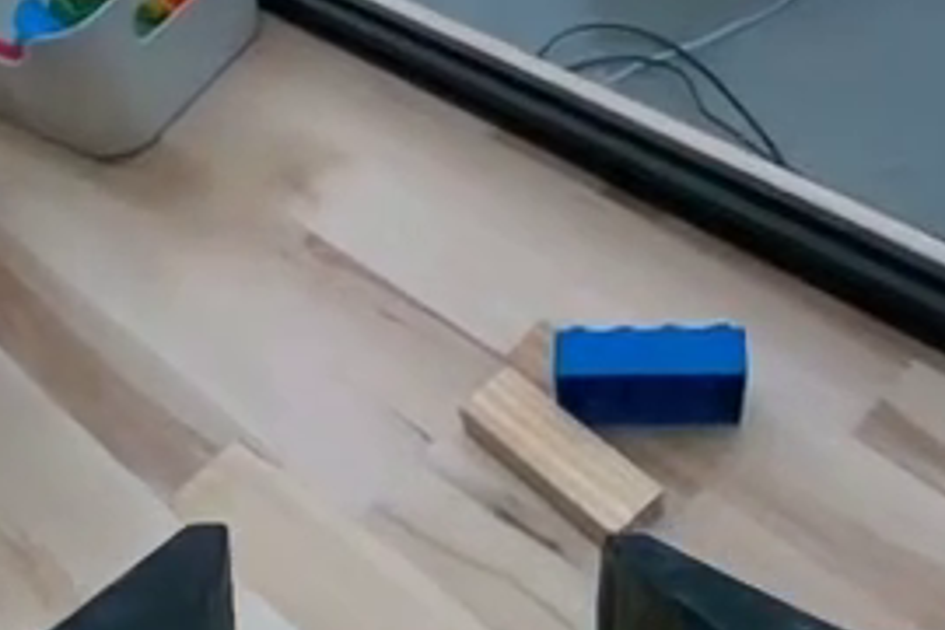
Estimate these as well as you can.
The breadth of the long blue block at x=642, y=376 is about 3.4 centimeters.
From the lens, the long blue block at x=642, y=376 is about 38.8 centimeters away.
Taking its longest dimension, the long blue block at x=642, y=376 measures about 6.2 centimeters.
